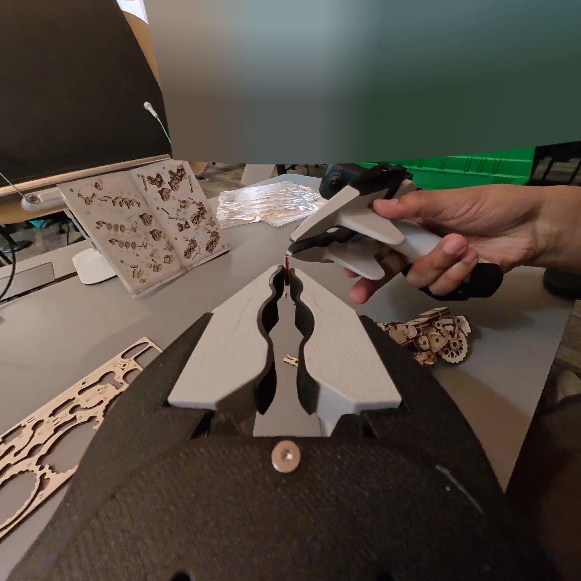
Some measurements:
The open instruction booklet @ [147, 226] and the punched wooden sheet @ [63, 408] are twenty-five centimetres apart.
The extra depth of the spot at [85, 106] over the partly built wooden model @ [430, 339] is thirteen centimetres.
Measured from the camera, the punched wooden sheet @ [63, 408] is twenty-three centimetres away.
Looking through the camera, the grey table @ [94, 314] is about thirty-four centimetres away.
